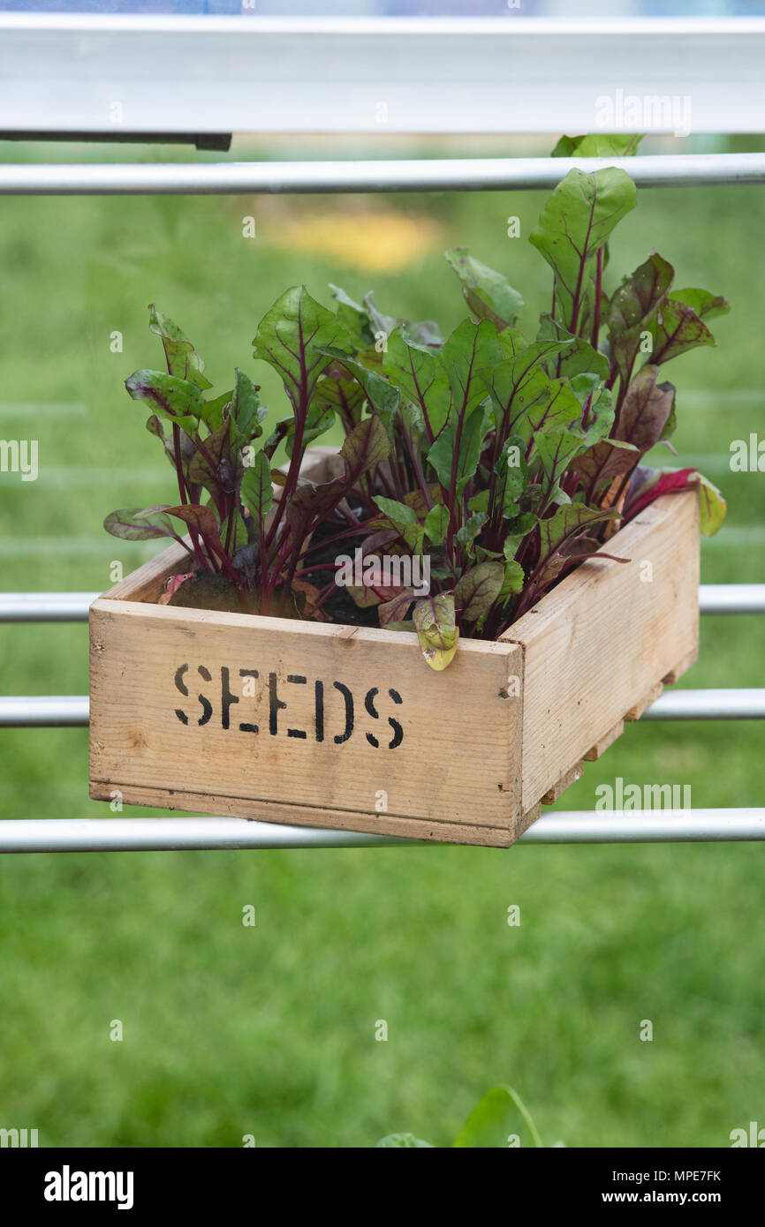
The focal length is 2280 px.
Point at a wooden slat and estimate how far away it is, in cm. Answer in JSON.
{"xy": [323, 816], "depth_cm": 124.5}
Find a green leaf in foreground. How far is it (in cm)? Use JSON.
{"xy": [496, 1120], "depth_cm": 144.6}
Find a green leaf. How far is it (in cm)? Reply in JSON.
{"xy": [581, 236], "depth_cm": 131.3}
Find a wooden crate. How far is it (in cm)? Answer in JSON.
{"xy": [384, 698], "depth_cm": 122.0}
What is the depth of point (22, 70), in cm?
139.0
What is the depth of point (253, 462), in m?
1.283
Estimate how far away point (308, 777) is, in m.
1.243
